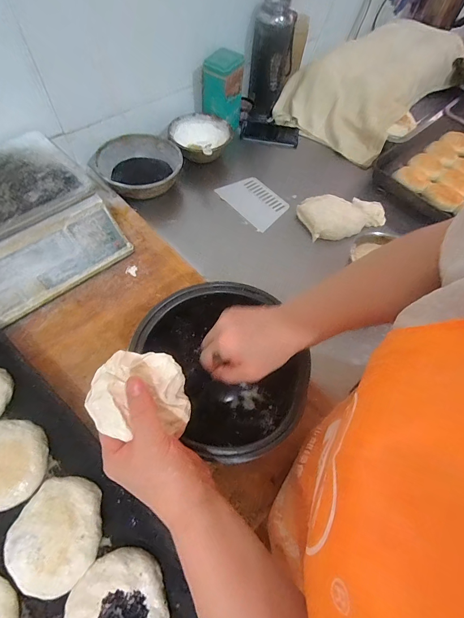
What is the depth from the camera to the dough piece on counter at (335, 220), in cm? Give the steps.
Edges: (296, 216), (385, 216)
Actual size across the view ≈ 22.2 cm
Size in the image = 385 - 296 = 89 px
Focal length ≈ 320 px
Depth = focal length * actual size / size in the image = 320 * 22.2 / 89 = 79.8 cm
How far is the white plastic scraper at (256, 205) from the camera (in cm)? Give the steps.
Edges: (216, 188), (265, 231)
Actual size across the view ≈ 16.7 cm
Size in the image = sqrt((265 - 216)^2 + (231 - 188)^2) = 65 px
Depth = focal length * actual size / size in the image = 320 * 16.7 / 65 = 82.2 cm
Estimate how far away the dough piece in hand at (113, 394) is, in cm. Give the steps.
Edges: (84, 401), (189, 402)
Actual size across the view ≈ 10.7 cm
Size in the image = sqrt((189 - 84)^2 + (402 - 401)^2) = 105 px
Depth = focal length * actual size / size in the image = 320 * 10.7 / 105 = 32.6 cm
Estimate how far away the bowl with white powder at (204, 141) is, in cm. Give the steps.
Edges: (167, 136), (233, 136)
Actual size across the view ≈ 17.7 cm
Size in the image = 233 - 167 = 66 px
Depth = focal length * actual size / size in the image = 320 * 17.7 / 66 = 85.8 cm
